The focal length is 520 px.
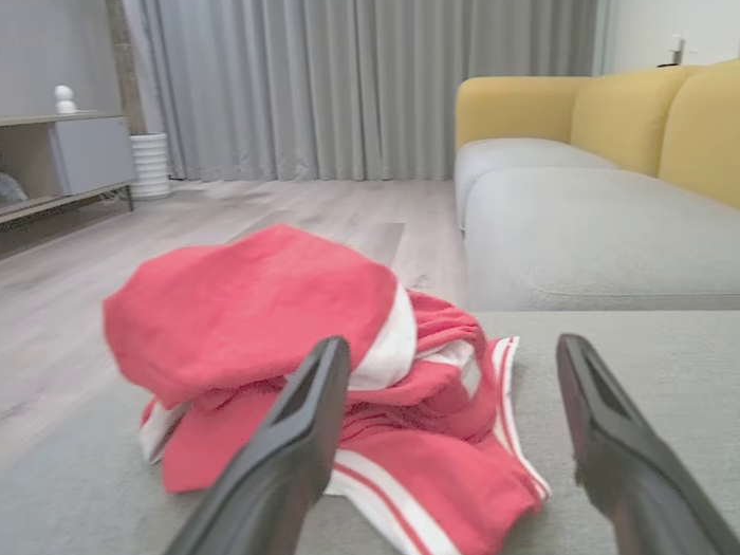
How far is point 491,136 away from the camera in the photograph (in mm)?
2824

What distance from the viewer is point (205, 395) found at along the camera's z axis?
27.3 cm

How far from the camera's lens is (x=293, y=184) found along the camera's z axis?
12.156 feet

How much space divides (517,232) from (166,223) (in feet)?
7.24

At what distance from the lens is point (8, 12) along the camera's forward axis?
2623mm

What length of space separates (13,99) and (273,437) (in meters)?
3.14

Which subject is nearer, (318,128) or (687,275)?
(687,275)

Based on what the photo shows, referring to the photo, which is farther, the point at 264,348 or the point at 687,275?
the point at 687,275

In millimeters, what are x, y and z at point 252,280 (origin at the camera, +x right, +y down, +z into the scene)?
(-61, 2, 285)

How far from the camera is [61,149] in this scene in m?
2.45

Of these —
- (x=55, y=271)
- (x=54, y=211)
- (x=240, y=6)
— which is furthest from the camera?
(x=240, y=6)

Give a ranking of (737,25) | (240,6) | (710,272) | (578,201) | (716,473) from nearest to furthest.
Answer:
1. (716,473)
2. (710,272)
3. (578,201)
4. (737,25)
5. (240,6)

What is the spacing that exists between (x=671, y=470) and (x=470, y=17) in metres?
3.85

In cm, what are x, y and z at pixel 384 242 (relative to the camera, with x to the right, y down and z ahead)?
(6.5, -14.1, 214.1)

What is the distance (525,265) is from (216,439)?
1.831 feet

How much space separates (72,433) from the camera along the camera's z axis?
364 millimetres

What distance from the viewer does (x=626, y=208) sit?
0.91m

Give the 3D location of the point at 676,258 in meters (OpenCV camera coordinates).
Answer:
(0.420, -0.029, 0.657)

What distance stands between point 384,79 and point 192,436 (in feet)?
12.02

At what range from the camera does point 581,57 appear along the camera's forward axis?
11.216ft

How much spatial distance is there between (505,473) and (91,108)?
351.8cm

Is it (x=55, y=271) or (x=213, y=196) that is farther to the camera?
(x=213, y=196)

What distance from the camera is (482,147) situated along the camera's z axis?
2321 mm
